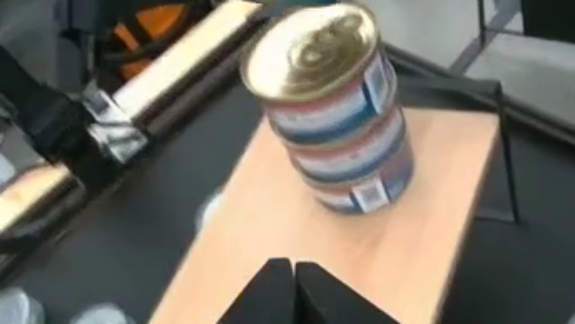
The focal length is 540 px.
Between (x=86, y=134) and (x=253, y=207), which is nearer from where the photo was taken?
(x=253, y=207)

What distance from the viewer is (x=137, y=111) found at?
2.727ft

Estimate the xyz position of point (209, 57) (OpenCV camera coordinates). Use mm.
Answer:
(-121, -160, 834)

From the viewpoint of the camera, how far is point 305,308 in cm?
8.5

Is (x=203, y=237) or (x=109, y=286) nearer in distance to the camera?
(x=203, y=237)

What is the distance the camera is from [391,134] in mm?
347

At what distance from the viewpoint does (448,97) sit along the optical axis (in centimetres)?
62.0

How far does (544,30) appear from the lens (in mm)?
1681

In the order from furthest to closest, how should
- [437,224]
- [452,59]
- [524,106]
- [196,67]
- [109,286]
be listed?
[452,59], [196,67], [109,286], [524,106], [437,224]

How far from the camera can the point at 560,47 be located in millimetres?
1705

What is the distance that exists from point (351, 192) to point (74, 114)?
1.445ft

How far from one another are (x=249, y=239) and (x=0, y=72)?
38.1 centimetres

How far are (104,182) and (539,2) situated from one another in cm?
138.9

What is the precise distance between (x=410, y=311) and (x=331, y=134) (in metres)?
0.119

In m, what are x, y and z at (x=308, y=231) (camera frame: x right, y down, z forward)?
(0.014, 0.051, 0.398)

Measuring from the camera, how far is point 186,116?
78.2 centimetres

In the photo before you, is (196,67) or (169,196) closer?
(169,196)

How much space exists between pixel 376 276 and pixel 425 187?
0.241 ft

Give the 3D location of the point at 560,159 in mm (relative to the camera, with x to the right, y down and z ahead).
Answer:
(254, -1, 526)

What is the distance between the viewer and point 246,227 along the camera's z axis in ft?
1.385

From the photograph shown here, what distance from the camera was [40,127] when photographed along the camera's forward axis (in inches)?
25.19

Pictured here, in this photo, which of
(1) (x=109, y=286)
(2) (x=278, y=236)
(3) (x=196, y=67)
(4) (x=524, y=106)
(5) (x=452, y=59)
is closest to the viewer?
(2) (x=278, y=236)

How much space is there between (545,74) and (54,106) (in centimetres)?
147.5
